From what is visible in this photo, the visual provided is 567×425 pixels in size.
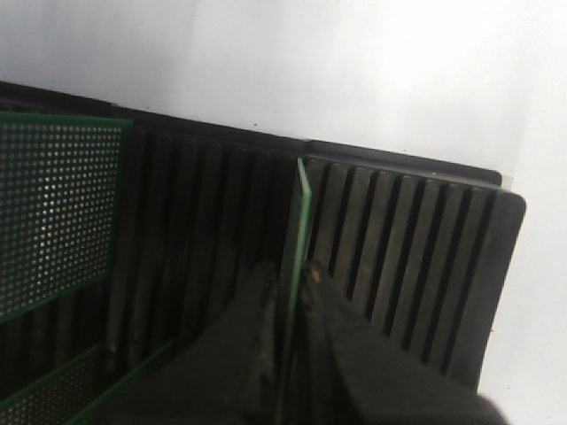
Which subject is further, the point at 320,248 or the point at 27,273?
the point at 320,248

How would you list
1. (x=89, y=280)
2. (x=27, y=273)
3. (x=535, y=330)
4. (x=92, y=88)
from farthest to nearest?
(x=535, y=330) → (x=92, y=88) → (x=89, y=280) → (x=27, y=273)

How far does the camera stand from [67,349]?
0.171 meters

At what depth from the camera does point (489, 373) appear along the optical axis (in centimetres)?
21.3

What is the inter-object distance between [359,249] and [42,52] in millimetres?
158

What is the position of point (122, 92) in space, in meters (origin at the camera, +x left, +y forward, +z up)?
(0.071, 0.192, 0.044)

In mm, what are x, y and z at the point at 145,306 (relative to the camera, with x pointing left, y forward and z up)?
(54, 170, -44)

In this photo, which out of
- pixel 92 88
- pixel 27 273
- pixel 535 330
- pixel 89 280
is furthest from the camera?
pixel 535 330

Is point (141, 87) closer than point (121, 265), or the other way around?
point (121, 265)

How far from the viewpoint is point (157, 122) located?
18.5cm

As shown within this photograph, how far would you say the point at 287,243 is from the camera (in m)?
0.113

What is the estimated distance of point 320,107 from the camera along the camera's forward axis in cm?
19.8

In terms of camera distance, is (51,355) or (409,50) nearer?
(51,355)

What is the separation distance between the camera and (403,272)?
173 millimetres

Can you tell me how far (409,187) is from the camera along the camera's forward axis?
167 millimetres

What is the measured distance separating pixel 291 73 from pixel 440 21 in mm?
72

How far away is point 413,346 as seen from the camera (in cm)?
17.9

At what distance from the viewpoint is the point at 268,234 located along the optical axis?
16.8 cm

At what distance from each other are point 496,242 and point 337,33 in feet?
0.365

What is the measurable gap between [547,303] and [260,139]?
16.0 centimetres

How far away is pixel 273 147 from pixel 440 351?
108 mm

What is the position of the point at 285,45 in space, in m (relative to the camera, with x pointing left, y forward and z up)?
(-0.001, 0.195, 0.066)
